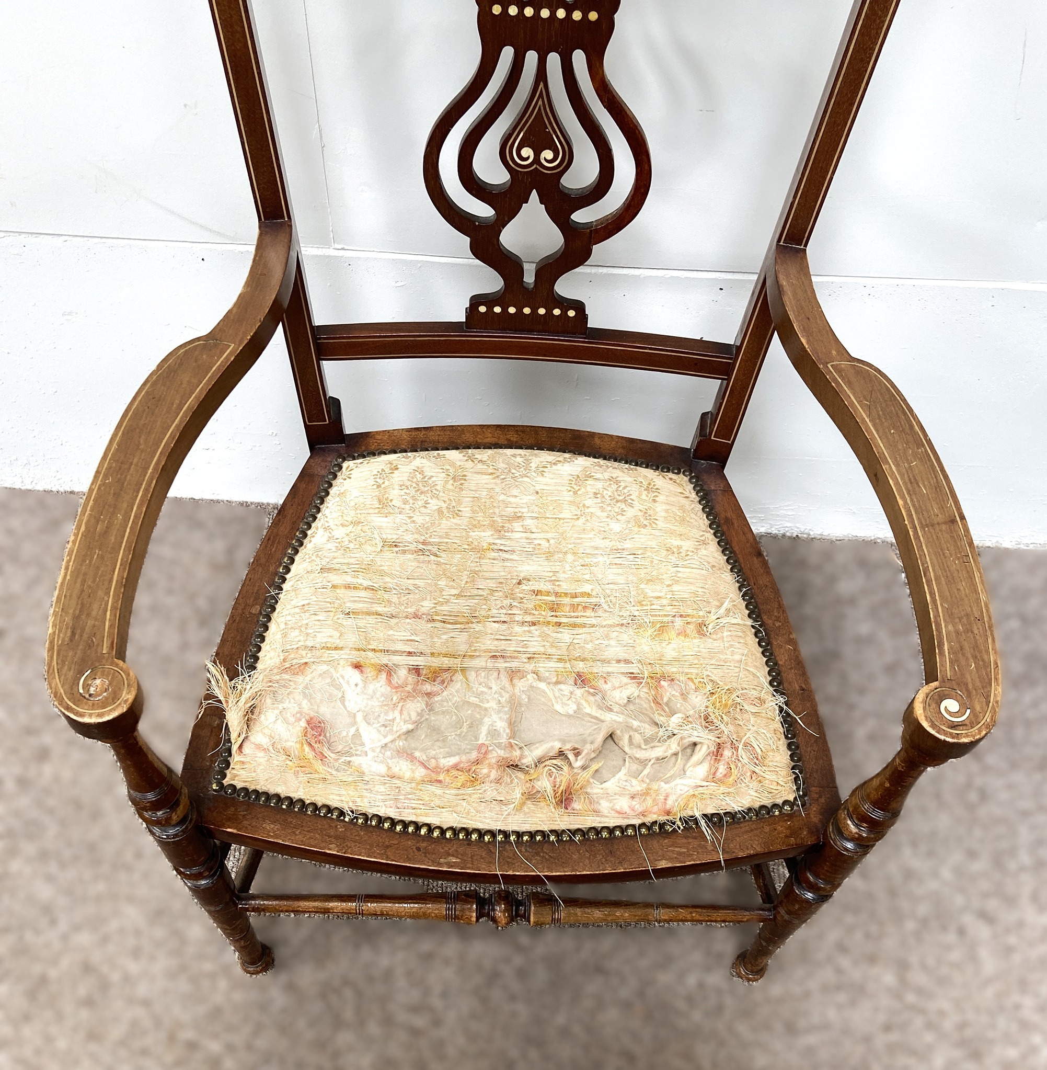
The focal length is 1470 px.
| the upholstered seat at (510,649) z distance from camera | 46.3 inches |
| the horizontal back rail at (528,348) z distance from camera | 50.6 inches |
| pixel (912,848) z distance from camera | 59.8 inches |
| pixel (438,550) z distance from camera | 48.5 inches |
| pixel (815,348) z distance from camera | 45.0 inches |
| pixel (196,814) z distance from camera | 42.9 inches |
